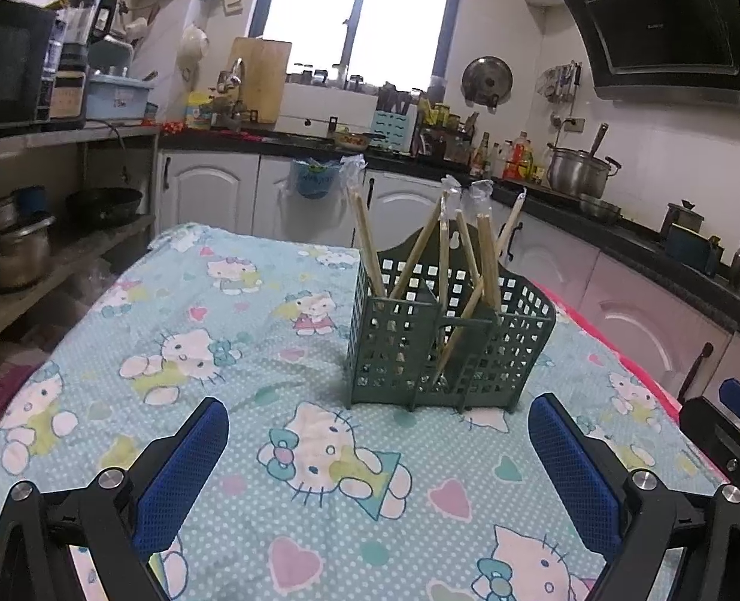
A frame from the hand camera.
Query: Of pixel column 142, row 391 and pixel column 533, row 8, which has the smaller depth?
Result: pixel column 142, row 391
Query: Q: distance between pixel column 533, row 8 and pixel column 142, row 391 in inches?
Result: 100.6 inches
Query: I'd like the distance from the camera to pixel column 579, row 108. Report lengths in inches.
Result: 56.0 inches
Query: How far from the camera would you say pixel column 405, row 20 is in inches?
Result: 65.3 inches
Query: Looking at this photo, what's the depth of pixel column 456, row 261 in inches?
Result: 13.8 inches
